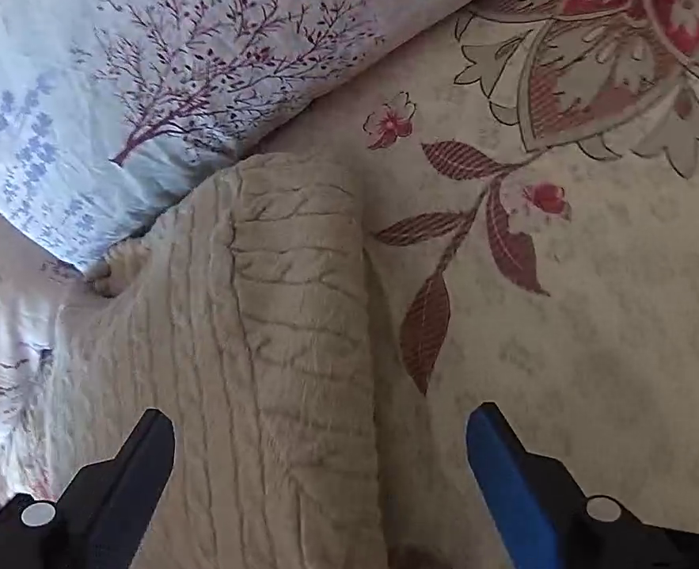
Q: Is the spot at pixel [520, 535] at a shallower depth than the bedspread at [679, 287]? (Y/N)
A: Y
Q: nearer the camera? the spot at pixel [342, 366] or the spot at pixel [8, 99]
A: the spot at pixel [342, 366]
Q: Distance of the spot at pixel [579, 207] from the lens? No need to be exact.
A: 15 centimeters
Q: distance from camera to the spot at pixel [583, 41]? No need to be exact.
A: 15 centimeters
